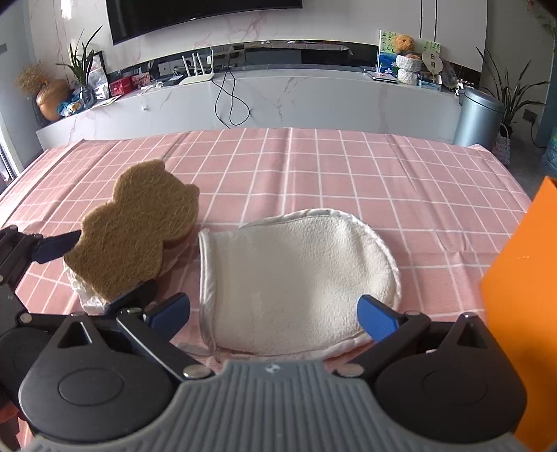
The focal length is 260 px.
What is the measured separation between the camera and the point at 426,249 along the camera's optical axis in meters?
0.203

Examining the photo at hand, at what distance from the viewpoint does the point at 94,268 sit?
0.150m

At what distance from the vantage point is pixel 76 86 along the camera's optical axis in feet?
4.322

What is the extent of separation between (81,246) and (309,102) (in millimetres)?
1275

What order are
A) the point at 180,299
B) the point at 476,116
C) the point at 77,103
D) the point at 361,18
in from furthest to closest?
the point at 77,103, the point at 361,18, the point at 476,116, the point at 180,299

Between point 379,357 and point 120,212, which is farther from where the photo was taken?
point 120,212

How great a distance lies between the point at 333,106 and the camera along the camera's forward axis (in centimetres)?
118.4

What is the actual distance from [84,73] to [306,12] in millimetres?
1479

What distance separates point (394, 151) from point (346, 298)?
9.86 inches

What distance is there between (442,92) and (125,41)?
194.1 centimetres

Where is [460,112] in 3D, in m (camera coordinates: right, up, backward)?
(1.011, 0.668, -1.047)

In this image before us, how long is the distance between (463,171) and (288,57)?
1.323m

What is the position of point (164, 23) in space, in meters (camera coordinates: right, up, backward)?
(-0.626, 1.192, -1.009)

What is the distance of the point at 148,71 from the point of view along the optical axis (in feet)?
4.329

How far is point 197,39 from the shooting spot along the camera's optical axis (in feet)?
3.820

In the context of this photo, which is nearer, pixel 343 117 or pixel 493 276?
pixel 493 276

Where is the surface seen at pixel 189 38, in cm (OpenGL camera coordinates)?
(-50.9, 115.9, -115.9)

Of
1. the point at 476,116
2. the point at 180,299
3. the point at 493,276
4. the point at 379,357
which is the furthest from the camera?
the point at 476,116

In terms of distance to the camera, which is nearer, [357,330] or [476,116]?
[357,330]

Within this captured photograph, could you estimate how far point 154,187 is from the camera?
0.600 feet

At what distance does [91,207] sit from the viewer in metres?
0.279

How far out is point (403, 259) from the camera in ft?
0.649

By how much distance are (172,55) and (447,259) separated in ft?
5.675
